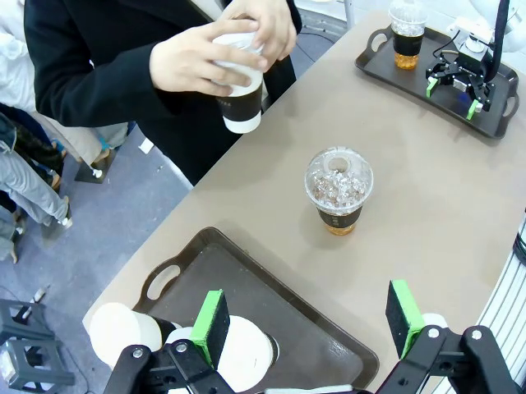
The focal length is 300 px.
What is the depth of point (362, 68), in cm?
61.6
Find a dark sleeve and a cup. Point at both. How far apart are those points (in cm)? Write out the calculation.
Dark sleeve: at (77, 94), depth ≈ 36.9 cm
Cup: at (339, 176), depth ≈ 36.2 cm
Offset in the image plane ≈ 39.6 cm
Depth offset = 36.9 - 36.2 = 0.7 cm
Total distance = √(offset in the image plane² + depth offset²) = √(39.6² + 0.7²) = 39.6 cm
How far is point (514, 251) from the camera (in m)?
0.512
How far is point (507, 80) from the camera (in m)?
0.537
